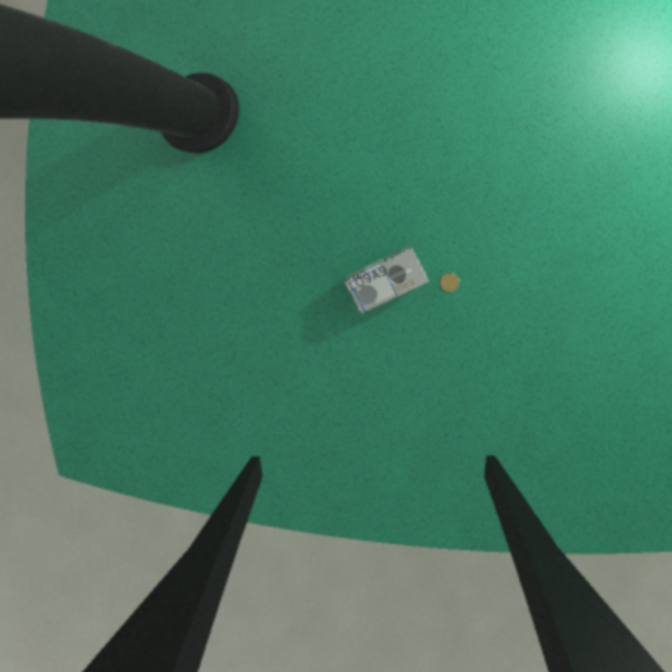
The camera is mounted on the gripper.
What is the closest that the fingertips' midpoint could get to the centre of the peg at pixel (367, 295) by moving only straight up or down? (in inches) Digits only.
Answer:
0.8
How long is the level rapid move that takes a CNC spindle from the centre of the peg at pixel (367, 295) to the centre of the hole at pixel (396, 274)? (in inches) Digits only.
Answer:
1.4
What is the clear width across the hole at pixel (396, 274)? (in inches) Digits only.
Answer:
0.7
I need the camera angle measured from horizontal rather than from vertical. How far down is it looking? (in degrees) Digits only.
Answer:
72
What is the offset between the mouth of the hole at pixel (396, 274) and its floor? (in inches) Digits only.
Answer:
0.4
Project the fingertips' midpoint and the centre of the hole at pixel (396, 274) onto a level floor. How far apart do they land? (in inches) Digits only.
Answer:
0.7
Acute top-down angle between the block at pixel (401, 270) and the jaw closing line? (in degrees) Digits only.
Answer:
26
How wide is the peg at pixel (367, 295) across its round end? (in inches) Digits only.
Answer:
0.7
